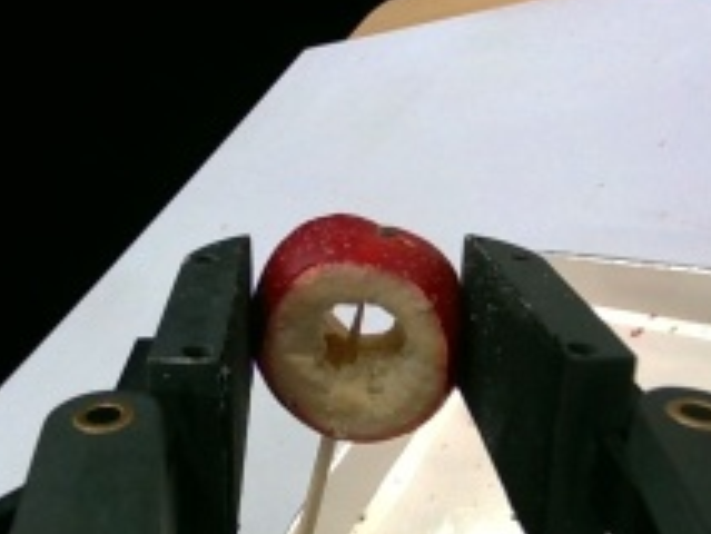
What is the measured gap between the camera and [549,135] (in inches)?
13.48

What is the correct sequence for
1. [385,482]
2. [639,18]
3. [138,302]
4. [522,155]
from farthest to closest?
[138,302]
[639,18]
[522,155]
[385,482]

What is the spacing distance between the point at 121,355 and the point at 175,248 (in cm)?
9.3

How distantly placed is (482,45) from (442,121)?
0.071 m

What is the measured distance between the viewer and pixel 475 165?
35.8 cm

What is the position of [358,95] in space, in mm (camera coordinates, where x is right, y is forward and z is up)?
(1, 493, 117)

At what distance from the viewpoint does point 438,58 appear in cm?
46.3

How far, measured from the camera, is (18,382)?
1.553 feet

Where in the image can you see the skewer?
(308, 515)

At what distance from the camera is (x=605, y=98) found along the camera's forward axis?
0.337 metres

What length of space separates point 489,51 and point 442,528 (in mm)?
297

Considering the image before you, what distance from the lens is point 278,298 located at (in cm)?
8.3

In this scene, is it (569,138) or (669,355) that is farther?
(569,138)

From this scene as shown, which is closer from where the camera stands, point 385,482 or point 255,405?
point 385,482

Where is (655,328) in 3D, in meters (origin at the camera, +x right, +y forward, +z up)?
(0.093, 0.234, -0.019)

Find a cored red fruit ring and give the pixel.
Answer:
(358,328)

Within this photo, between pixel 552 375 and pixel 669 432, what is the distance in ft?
0.037

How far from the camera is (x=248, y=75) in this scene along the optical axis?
53.58 inches

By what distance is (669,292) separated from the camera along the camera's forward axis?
0.756 ft
